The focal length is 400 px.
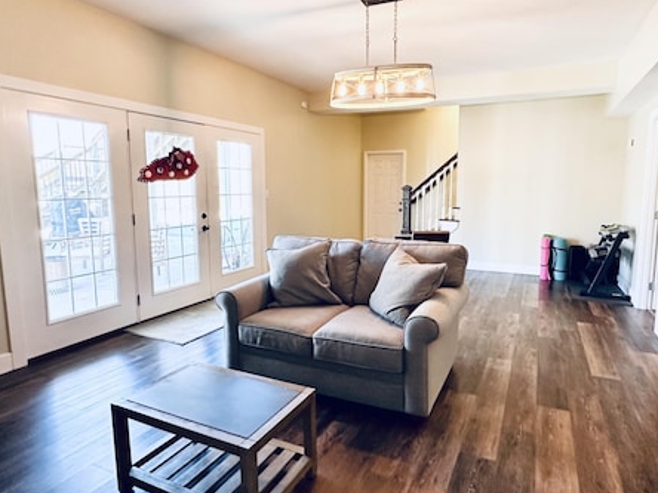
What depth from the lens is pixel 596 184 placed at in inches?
206

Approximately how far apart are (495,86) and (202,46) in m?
3.55

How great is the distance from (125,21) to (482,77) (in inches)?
159

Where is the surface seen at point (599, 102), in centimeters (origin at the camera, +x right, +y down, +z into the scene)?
(375, -199, 507)

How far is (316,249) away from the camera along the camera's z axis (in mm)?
2996

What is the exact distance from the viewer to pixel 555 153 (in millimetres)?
5414

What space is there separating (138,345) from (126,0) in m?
2.82

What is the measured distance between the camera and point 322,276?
295 cm

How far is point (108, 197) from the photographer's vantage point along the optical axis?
3.72 meters

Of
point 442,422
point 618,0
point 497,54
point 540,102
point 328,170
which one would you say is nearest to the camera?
point 442,422

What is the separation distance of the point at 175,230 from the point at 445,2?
11.0 feet

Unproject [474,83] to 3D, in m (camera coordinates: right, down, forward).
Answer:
(1.95, -2.17, 5.03)

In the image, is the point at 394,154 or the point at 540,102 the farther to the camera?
the point at 394,154

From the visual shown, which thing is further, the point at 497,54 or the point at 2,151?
the point at 497,54

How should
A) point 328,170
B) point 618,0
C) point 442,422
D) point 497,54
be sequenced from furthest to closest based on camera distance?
point 328,170
point 497,54
point 618,0
point 442,422

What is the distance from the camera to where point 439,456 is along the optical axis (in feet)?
6.59

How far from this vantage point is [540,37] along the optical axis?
12.1 ft

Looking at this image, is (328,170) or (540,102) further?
(328,170)

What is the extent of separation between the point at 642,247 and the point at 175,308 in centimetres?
514

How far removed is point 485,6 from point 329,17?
52.5 inches

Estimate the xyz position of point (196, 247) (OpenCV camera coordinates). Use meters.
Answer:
(-1.44, 0.00, 4.65)

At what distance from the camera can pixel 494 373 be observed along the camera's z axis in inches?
112

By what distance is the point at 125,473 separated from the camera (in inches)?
73.8
